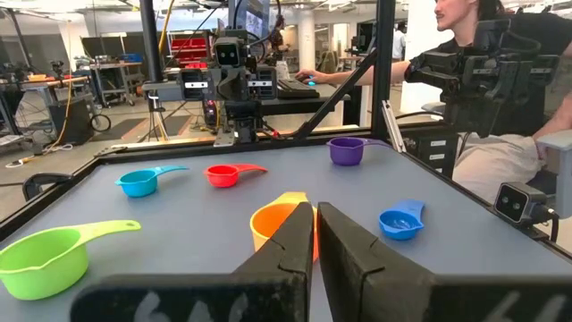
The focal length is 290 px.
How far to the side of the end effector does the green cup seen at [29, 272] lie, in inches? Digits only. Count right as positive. -10.7
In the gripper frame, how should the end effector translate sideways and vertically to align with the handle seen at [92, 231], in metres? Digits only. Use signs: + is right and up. (-0.250, -0.141)
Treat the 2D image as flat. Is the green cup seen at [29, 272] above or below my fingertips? below
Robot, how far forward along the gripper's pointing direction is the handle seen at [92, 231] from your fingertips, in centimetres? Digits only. 20.3
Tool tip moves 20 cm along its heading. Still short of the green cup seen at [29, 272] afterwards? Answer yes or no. no
